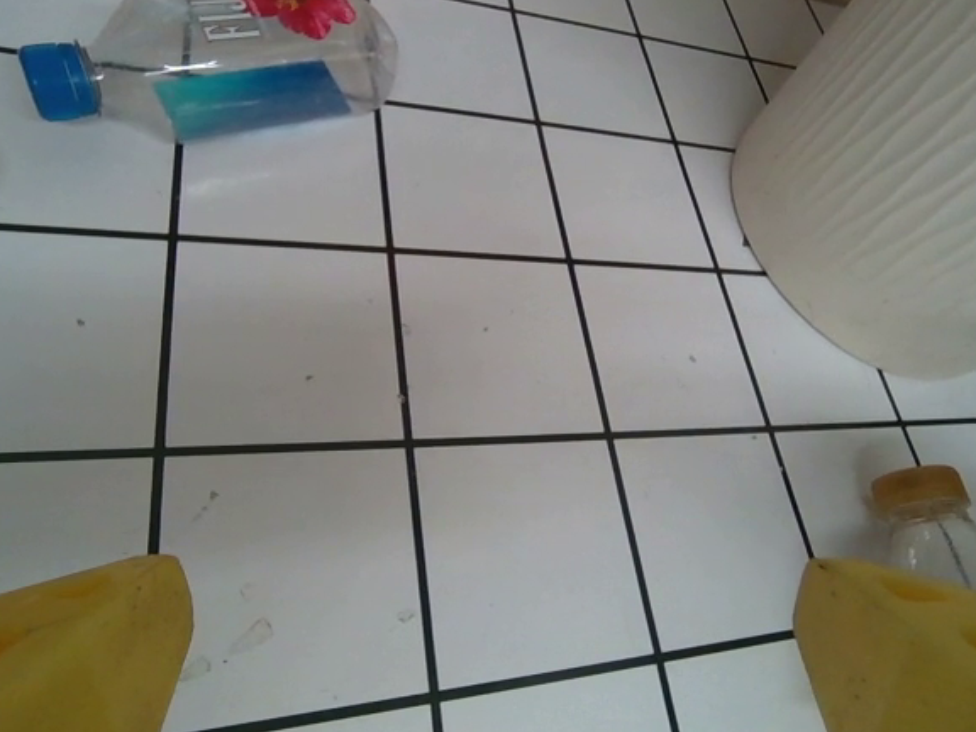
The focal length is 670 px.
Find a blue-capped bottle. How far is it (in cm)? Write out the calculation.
Position in the image: (214, 63)
Edges: (25, 74), (395, 57)
Size in pixels = √((395 − 25)² + (74 − 57)²) = 370 px
Real size ≈ 17.3 cm
Distance = focal length × real size / size in pixels = 670 × 17.3 / 370 = 31.3 cm
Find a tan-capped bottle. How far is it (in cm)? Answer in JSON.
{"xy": [934, 522], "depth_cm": 33.4}
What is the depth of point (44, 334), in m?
0.264
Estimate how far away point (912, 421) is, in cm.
39.8
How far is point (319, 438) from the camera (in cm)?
28.1
